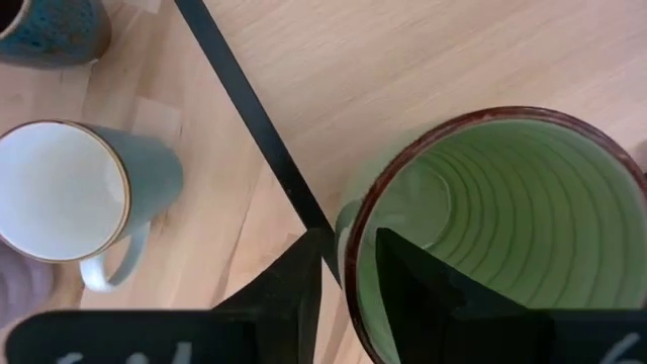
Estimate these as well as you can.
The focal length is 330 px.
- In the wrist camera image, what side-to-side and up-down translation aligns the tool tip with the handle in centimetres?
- 18.5 centimeters left; 10.9 centimeters down.
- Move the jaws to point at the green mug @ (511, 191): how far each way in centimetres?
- 7.1 centimeters right; 0.4 centimeters up.
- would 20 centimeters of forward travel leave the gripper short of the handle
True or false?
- False.
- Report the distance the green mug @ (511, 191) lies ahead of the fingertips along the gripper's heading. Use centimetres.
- 3.3 centimeters.
